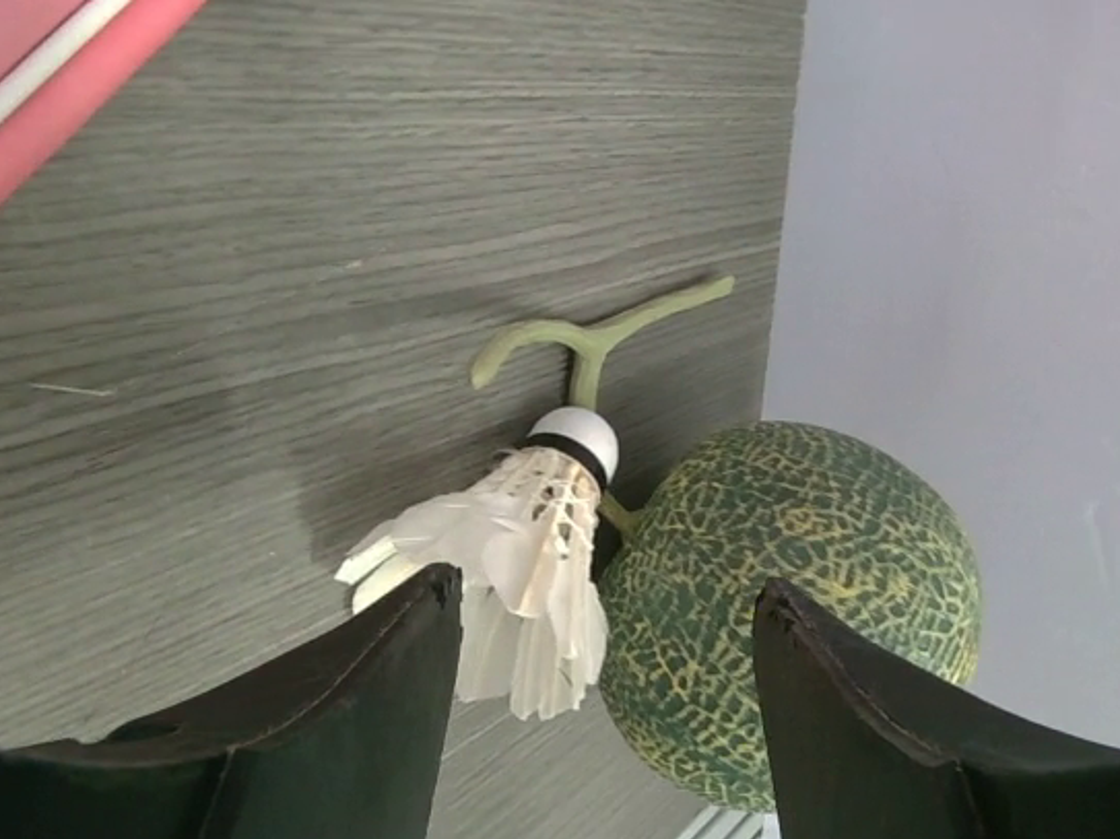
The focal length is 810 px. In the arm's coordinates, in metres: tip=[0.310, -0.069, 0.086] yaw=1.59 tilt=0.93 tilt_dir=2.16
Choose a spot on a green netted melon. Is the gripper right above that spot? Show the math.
Green netted melon: at (776, 499)
Spot straight below the gripper: (364, 475)
Offset right in the image ~ 0.080 m
Offset up in the image ~ -0.013 m
Image right, in the arm's axes = (cos(yaw), sin(yaw)) = (cos(1.59), sin(1.59)) = (-0.019, 1.000)
Image up, in the arm's axes = (-sin(yaw), cos(yaw)) = (-1.000, -0.019)
Move = offset right * image right + offset up * image up = 0.080 * (-0.019, 1.000) + (-0.013) * (-1.000, -0.019) = (0.011, 0.080) m
Goal = tip + move = (0.310, -0.069) + (0.011, 0.080) = (0.321, 0.011) m
Distance to move = sqrt(0.011**2 + 0.080**2) = 0.081 m
Lined up (within 0.02 m)? 0.081 >= 0.02, so no
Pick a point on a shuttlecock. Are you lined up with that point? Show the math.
Shuttlecock: at (520, 530)
Spot straight below the gripper: (364, 475)
Offset right in the image ~ 0.015 m
Offset up in the image ~ -0.006 m
Image right, in the arm's axes = (cos(yaw), sin(yaw)) = (cos(1.59), sin(1.59)) = (-0.019, 1.000)
Image up, in the arm's axes = (-sin(yaw), cos(yaw)) = (-1.000, -0.019)
Move = offset right * image right + offset up * image up = 0.015 * (-0.019, 1.000) + (-0.006) * (-1.000, -0.019) = (0.006, 0.015) m
Goal = tip + move = (0.310, -0.069) + (0.006, 0.015) = (0.316, -0.054) m
Distance to move = sqrt(0.006**2 + 0.015**2) = 0.016 m
Lined up (within 0.02 m)? 0.016 < 0.02, so yes
